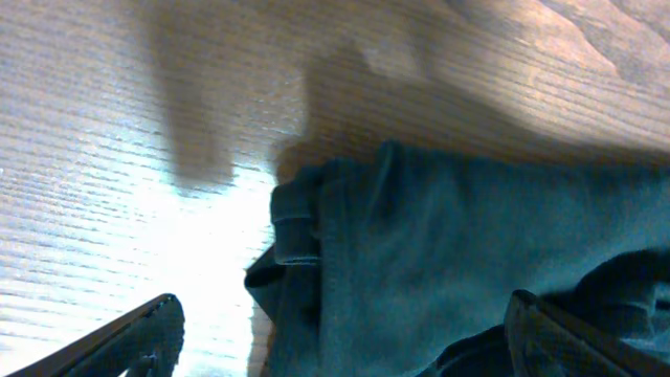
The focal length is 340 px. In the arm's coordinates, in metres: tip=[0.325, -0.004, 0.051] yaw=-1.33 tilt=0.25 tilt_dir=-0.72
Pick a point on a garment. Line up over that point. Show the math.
Garment: at (420, 231)
Where the gripper would land: (319, 259)
Offset right in the image ≈ 0.042 m
Offset up in the image ≈ 0.003 m
Image right, in the arm's axes = (cos(yaw), sin(yaw)) = (cos(-1.33), sin(-1.33)) = (0.238, -0.971)
Image up, in the arm's axes = (-sin(yaw), cos(yaw)) = (0.971, 0.238)
Move = offset right × image right + offset up × image up = 0.042 × (0.238, -0.971) + 0.003 × (0.971, 0.238) = (0.013, -0.040) m
Target = tip + move = (0.325, -0.004) + (0.013, -0.040) = (0.338, -0.044) m
Distance to move = √(0.013² + (-0.040)²) = 0.042 m
Lined up to begin with (within 0.02 m)? 0.042 ≥ 0.02, so no
